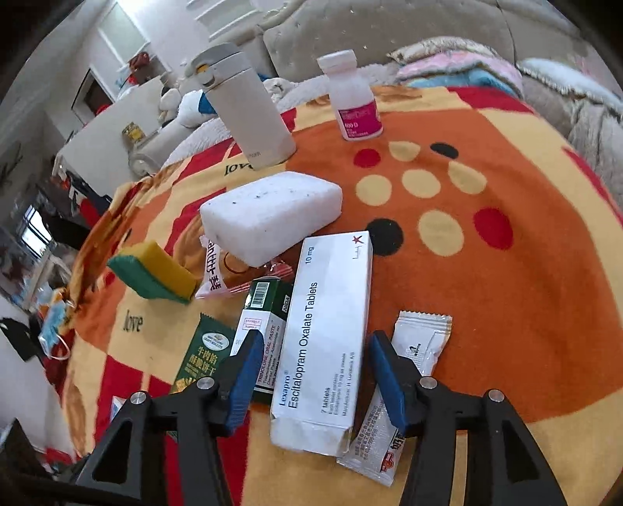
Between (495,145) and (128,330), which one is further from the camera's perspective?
(128,330)

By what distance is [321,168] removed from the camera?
22.7 centimetres

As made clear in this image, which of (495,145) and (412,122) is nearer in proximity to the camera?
(495,145)

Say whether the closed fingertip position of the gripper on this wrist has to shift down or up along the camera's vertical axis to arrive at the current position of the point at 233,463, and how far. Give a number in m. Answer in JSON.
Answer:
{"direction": "down", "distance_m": 0.078}

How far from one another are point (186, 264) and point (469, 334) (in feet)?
0.830

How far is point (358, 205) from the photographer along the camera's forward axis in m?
0.180

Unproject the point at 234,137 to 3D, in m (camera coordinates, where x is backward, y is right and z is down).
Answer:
(-0.250, -0.097, -0.171)

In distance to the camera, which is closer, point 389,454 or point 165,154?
point 389,454

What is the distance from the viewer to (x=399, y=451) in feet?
0.263

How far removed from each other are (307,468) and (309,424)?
0.111ft

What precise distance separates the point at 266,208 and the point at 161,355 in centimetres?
16.4

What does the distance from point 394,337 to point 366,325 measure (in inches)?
0.61

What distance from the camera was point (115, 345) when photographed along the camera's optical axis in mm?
220

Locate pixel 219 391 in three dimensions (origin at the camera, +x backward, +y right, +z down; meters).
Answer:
(-0.073, -0.033, 0.041)

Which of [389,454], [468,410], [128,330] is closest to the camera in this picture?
[468,410]

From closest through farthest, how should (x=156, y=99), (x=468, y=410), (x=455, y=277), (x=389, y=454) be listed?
(x=468, y=410), (x=389, y=454), (x=455, y=277), (x=156, y=99)

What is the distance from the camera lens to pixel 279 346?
13.0 cm

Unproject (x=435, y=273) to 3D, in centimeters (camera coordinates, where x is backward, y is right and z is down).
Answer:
(-12.8, 7.2, -0.1)

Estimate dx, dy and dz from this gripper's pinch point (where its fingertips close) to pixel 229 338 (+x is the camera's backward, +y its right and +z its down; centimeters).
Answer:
(-1.8, -5.6, 0.4)

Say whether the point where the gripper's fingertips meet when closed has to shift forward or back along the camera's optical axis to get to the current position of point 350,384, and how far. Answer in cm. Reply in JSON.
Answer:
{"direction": "back", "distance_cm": 3.3}

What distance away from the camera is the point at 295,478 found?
0.094 m

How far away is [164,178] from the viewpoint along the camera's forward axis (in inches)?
19.88

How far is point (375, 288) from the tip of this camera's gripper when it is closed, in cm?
4.7

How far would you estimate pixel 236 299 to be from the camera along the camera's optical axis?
17.5 centimetres

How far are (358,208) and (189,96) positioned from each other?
76.97 inches

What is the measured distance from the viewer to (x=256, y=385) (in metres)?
0.115
